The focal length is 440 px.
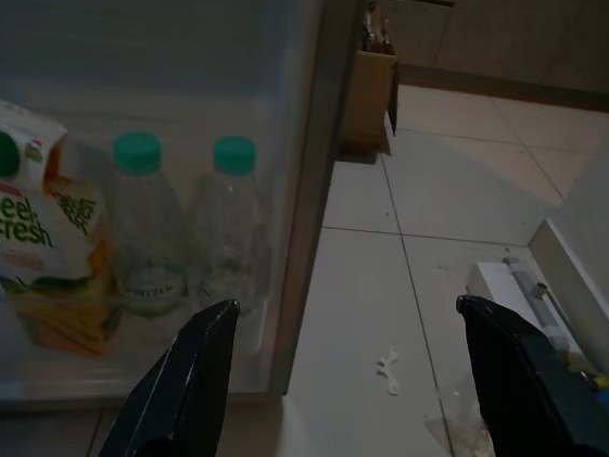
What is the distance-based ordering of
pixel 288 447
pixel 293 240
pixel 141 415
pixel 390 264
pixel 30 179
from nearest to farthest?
pixel 141 415, pixel 30 179, pixel 293 240, pixel 288 447, pixel 390 264

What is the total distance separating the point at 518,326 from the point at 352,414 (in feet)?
2.275

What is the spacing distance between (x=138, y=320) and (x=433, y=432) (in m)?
0.562

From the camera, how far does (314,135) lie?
35.1 centimetres

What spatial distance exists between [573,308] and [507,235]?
23.3 cm

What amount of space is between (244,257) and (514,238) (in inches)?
35.68

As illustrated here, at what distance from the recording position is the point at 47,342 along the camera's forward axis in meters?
0.367

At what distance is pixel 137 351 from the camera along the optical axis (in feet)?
1.298

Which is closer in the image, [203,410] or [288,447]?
[203,410]

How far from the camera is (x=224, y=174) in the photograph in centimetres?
30.2

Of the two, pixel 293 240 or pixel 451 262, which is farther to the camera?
pixel 451 262

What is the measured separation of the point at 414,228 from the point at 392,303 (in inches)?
8.87

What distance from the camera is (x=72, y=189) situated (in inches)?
11.20

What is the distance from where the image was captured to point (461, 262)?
0.991 meters

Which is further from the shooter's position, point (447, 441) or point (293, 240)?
point (447, 441)

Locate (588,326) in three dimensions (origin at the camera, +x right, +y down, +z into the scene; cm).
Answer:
(56.5, 19.4, 86.5)

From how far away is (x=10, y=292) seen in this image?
32.8 cm

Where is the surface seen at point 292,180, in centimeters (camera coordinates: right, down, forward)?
(-1.0, -3.9, 36.1)

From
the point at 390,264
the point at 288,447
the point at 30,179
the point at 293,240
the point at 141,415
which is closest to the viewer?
the point at 141,415

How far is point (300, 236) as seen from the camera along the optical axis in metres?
0.424

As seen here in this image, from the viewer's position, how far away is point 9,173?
0.873ft

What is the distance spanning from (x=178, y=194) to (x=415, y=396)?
61.3 cm

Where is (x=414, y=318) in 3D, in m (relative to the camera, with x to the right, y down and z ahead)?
(0.219, 0.180, 0.878)
